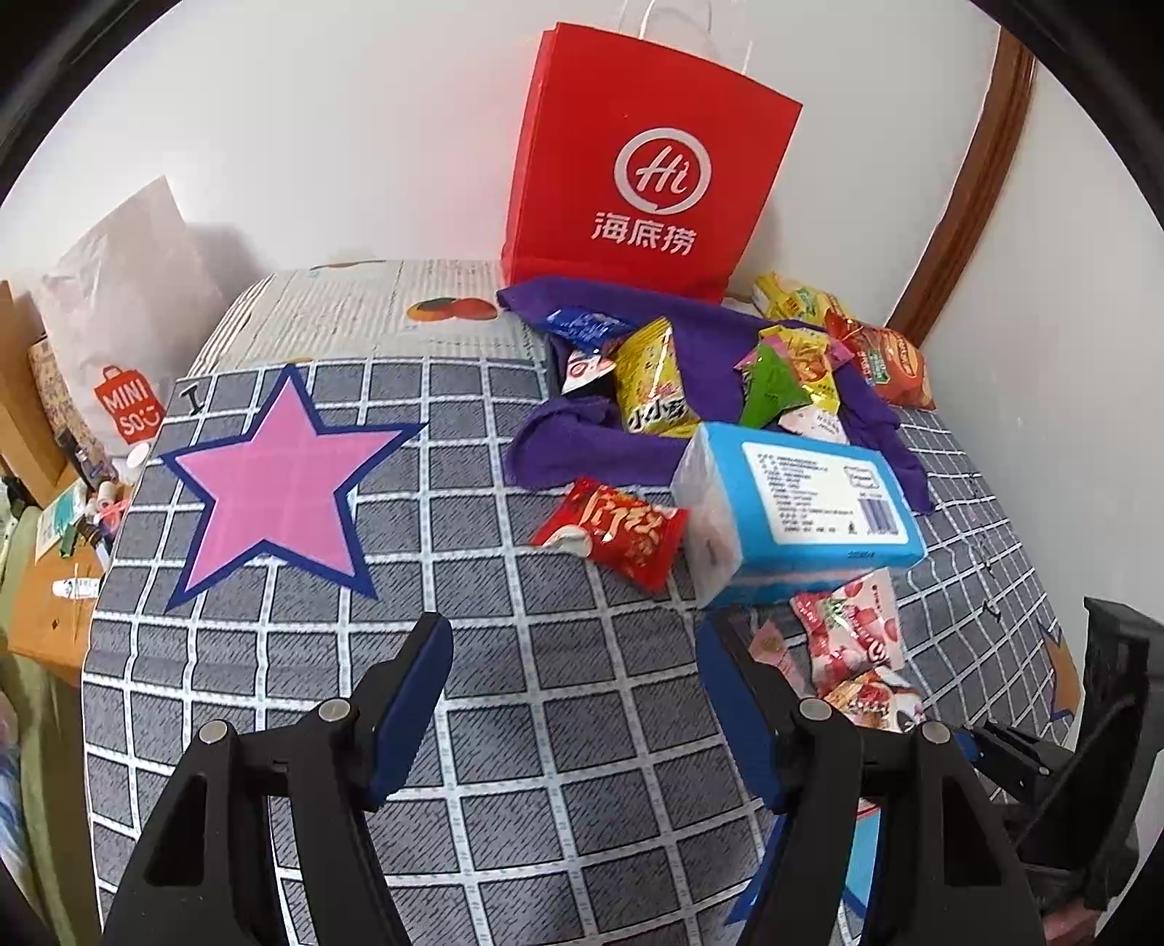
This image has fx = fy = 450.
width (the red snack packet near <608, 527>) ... 1.6 in
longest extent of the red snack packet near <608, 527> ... 2.7 in
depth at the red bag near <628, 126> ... 10.0 in
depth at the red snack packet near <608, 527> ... 8.9 in
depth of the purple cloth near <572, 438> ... 9.5 in
